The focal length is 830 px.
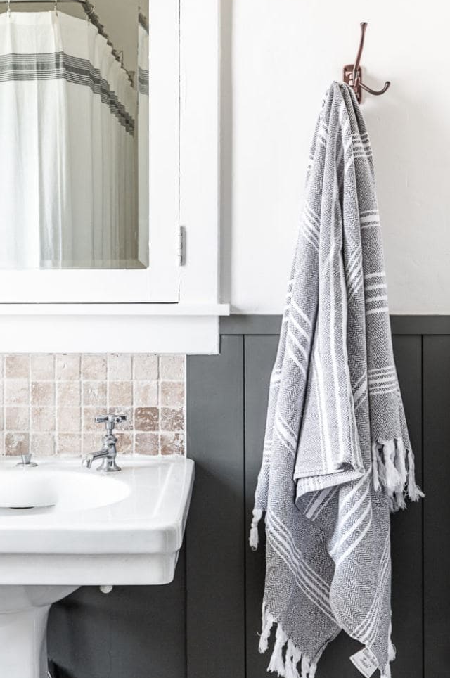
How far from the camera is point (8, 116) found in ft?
5.17

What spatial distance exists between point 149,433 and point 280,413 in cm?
31

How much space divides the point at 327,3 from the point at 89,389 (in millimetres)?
878

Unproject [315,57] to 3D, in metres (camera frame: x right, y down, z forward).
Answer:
(0.17, -0.54, 1.57)

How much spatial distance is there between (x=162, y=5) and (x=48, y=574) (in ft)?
3.38

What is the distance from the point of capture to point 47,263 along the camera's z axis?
5.26 feet

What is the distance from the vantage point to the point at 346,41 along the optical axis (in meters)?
1.56

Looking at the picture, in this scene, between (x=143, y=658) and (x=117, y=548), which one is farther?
(x=143, y=658)

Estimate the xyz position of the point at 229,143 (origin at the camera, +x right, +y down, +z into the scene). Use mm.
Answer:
(9, -380, 1596)

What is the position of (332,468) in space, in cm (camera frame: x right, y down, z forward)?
(18, 21, 140)

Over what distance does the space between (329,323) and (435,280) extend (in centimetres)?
30

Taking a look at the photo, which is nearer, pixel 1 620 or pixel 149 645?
pixel 1 620

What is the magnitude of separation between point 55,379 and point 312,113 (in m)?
0.72

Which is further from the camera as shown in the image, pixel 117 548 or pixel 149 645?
pixel 149 645

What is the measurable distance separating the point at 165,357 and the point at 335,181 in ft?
1.55

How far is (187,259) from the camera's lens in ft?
5.23

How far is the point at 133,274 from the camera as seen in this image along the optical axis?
1600 mm

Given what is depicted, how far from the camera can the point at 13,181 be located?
62.6 inches

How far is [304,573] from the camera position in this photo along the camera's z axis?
1538 millimetres

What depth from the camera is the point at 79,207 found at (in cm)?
159

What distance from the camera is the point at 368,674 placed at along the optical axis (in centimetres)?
148
